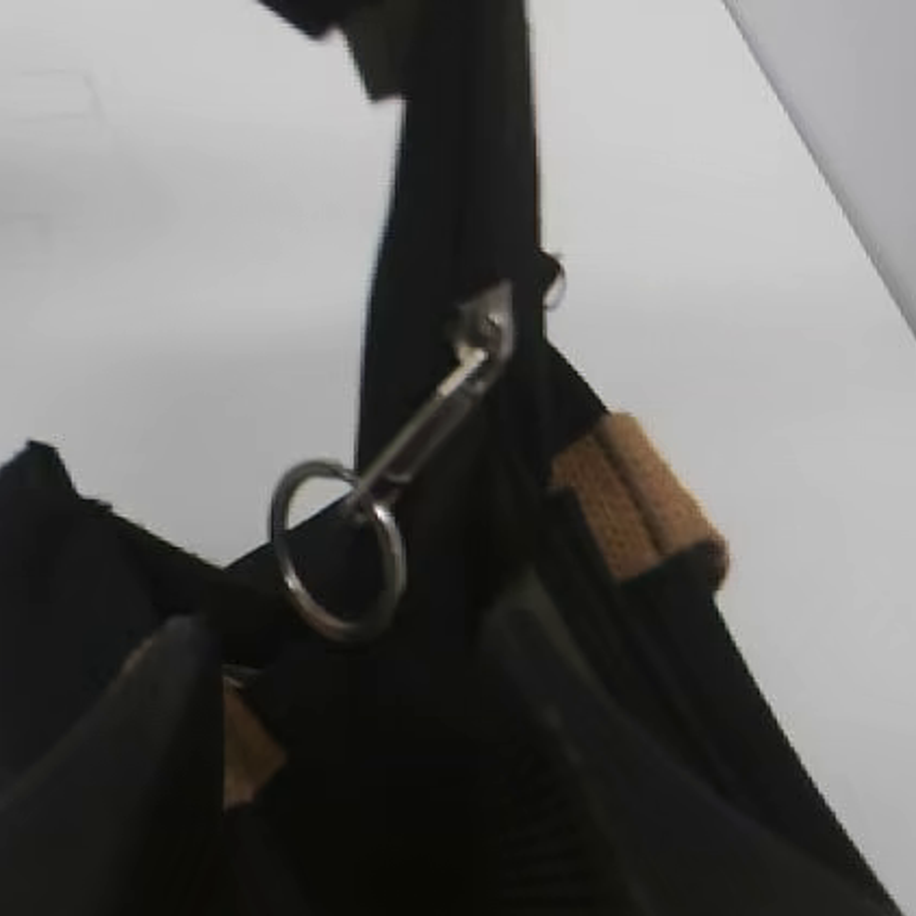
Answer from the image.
[request] Should the TCP slide left or right to align with the black bag near (526, 812)?
[reply] Right
